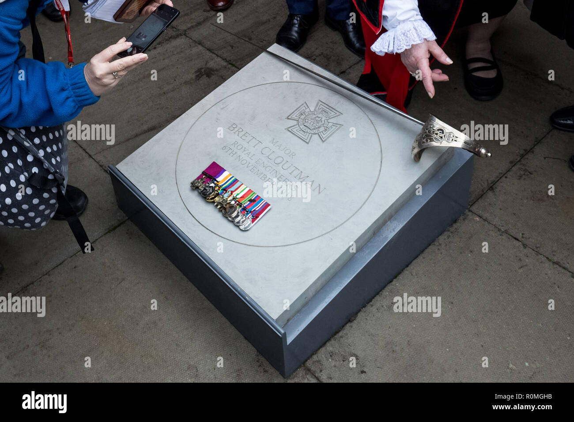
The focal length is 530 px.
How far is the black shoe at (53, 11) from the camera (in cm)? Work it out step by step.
Opposite edges: (47, 3), (59, 22)
True size across the line of sight: about 12.7 cm
Size in the image = sqrt((59 - 47)^2 + (22 - 3)^2) = 22 px
Depth = focal length * true size / size in the image = 530 * 12.7 / 22 = 306.0 cm
